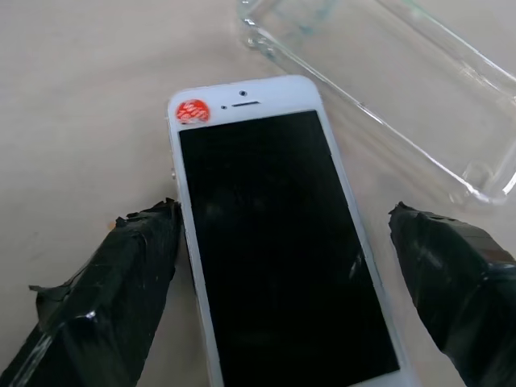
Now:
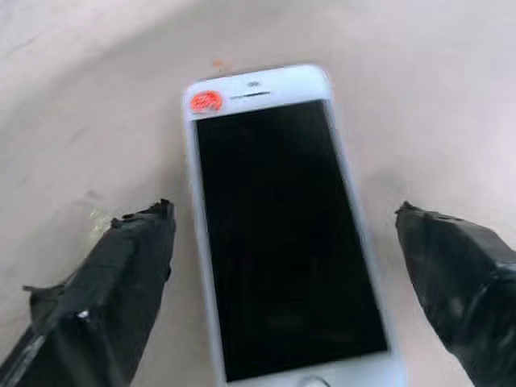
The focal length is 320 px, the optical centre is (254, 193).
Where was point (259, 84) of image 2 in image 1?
moved
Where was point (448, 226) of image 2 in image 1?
on the gripper
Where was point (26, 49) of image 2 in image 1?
out of view
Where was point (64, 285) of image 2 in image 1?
on the gripper
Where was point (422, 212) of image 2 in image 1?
on the gripper
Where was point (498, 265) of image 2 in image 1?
on the gripper
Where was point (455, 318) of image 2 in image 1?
on the gripper
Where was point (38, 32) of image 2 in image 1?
out of view
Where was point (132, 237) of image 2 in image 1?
on the gripper
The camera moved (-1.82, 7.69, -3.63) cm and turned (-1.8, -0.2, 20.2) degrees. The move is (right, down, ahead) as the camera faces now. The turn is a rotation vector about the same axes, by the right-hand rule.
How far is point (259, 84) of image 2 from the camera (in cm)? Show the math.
Same point in image 1: it moved, so can't triangulate
Estimated depth ≈ 12.3 cm
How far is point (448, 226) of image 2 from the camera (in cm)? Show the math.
Same point in image 1: it moves with the camera, so can't triangulate
Estimated depth ≈ 7.3 cm
